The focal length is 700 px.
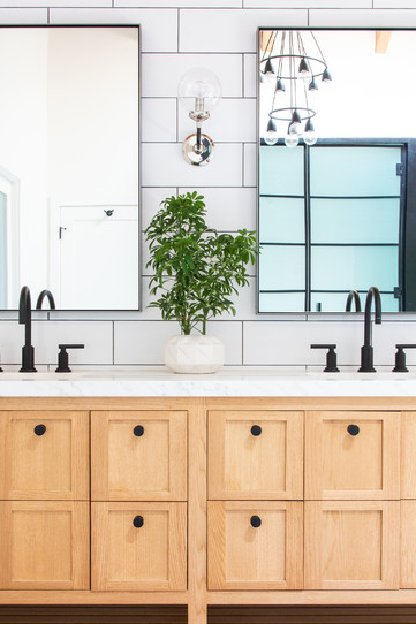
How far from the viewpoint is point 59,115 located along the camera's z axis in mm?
2485

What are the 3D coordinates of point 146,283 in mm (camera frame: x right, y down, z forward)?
(-220, -100, 2509)

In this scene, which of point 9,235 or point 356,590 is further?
point 9,235

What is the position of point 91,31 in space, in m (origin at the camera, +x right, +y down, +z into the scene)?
(-0.41, -0.99, 2.49)

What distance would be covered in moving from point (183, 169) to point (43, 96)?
0.56m

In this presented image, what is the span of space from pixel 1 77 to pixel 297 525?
5.96ft

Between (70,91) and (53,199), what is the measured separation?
39cm

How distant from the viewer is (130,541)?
1.93m

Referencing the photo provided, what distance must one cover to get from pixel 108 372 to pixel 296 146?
105cm

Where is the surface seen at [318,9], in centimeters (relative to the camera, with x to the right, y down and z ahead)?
(40, -108, 253)

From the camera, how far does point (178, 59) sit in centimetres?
253

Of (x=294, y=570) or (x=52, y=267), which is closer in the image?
(x=294, y=570)

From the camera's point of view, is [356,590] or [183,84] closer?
[356,590]

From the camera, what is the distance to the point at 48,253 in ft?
8.15

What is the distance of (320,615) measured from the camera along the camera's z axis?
2.28m

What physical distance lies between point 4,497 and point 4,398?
0.92ft

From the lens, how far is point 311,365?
8.24 ft

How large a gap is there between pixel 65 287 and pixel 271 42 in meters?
1.14

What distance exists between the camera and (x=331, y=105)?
2.52 metres

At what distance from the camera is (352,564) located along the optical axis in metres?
1.94

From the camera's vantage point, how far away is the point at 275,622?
2219mm
